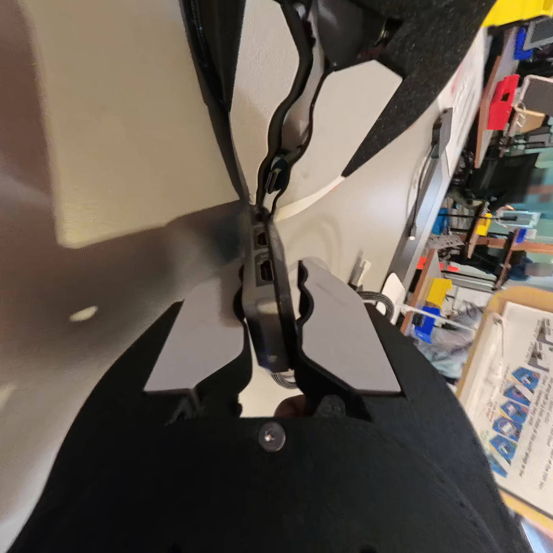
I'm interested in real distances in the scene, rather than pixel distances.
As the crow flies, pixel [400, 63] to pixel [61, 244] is 0.148 m.
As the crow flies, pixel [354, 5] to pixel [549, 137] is 5.395 m.
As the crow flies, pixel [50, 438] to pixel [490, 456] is 0.558 m.
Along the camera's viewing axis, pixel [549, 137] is 3.318 m out.
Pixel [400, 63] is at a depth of 0.082 m.
